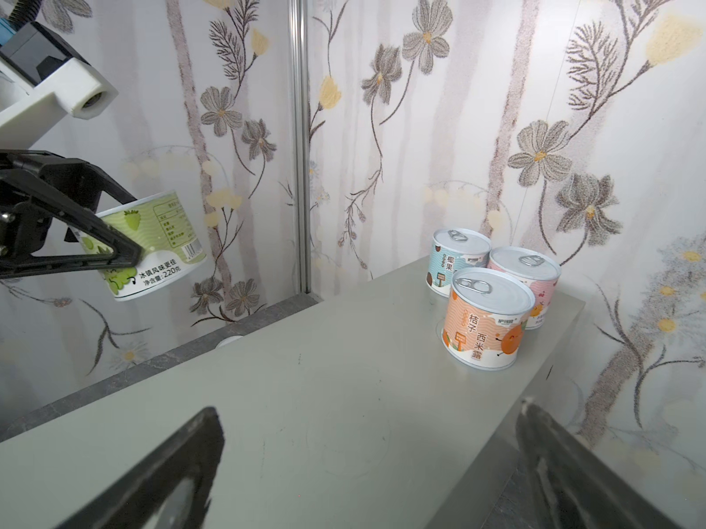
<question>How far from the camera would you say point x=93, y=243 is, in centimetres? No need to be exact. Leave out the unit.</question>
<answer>23</answer>
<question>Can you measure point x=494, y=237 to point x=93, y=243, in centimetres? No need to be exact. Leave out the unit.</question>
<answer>57</answer>
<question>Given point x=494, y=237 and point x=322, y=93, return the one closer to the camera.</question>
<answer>point x=494, y=237</answer>
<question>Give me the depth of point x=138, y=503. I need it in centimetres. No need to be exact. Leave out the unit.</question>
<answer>7</answer>
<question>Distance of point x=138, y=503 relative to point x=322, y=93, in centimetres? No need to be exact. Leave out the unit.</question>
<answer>83</answer>
